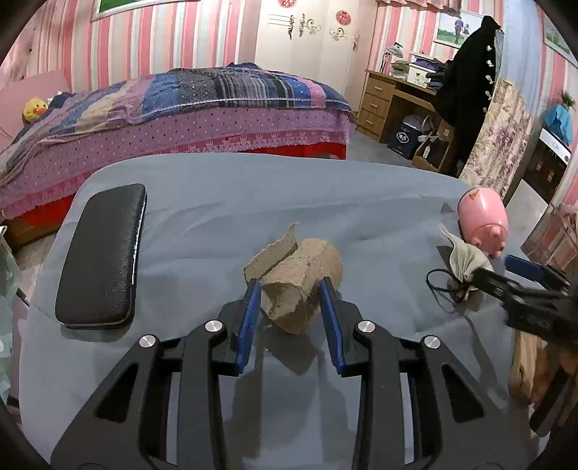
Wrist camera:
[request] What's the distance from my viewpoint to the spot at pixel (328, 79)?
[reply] 2242 mm.
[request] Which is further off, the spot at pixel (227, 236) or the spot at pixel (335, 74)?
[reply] The spot at pixel (335, 74).
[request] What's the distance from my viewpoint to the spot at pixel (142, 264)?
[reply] 153 mm.
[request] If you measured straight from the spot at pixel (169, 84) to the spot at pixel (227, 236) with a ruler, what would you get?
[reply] 995 mm.
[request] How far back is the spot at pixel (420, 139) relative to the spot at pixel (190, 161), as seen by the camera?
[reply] 1469 mm.
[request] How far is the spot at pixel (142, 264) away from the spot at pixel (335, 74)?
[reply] 2929 mm.
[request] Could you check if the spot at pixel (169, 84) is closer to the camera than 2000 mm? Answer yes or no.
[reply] Yes.
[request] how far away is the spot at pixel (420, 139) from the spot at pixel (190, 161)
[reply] 2157 mm.
